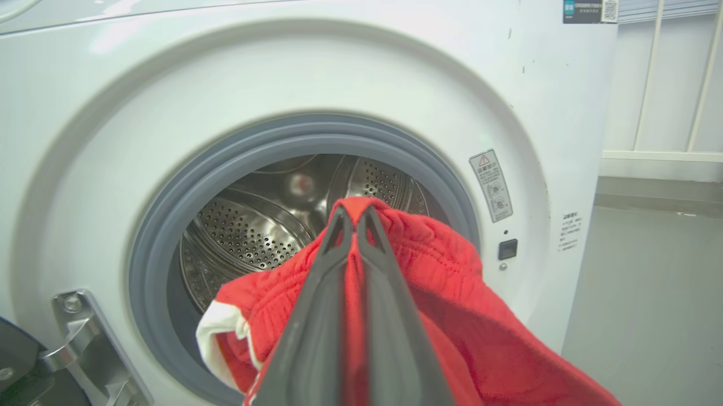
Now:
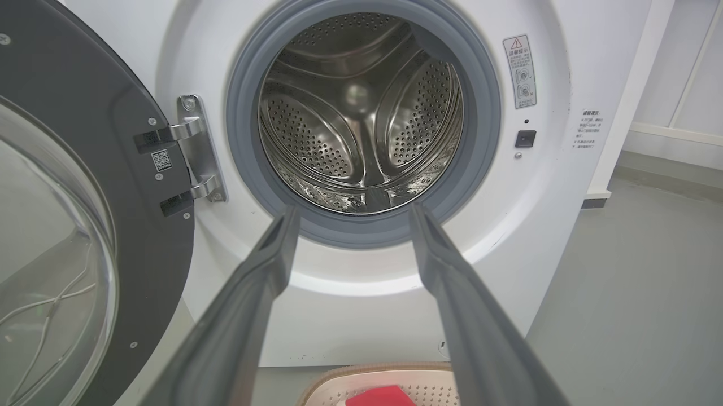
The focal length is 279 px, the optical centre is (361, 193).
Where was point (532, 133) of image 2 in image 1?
[513, 242]
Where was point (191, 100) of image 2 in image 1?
[73, 299]
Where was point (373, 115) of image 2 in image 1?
[323, 202]
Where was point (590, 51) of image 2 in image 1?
[561, 159]
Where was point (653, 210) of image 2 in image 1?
[597, 232]
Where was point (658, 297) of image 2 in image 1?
[636, 330]
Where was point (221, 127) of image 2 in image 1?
[125, 316]
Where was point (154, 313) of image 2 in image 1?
out of view
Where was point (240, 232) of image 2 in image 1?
out of view
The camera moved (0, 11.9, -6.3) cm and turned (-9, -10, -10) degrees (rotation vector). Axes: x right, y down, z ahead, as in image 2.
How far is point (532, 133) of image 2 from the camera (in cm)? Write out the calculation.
In image 1: (513, 242)
Lens distortion: small
Corrected for the turn = (513, 242) rotated by (9, 10, 10) degrees = (570, 233)
Parallax in y = 233 - 133 = 100 px
Pixels from centre = 233 - 193 = 40 px
Depth = (focal length * move down - pixels from centre * move ahead) / parallax = (279 * 11.9 - 40 * (-6.3)) / 100 = (3320.1 - (-252)) / 100 = 3572.1 / 100 = 35.7 cm
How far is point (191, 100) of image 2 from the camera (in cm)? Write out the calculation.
In image 1: (73, 299)
Lens distortion: too large to triangulate
Estimated depth ≈ 32.0 cm
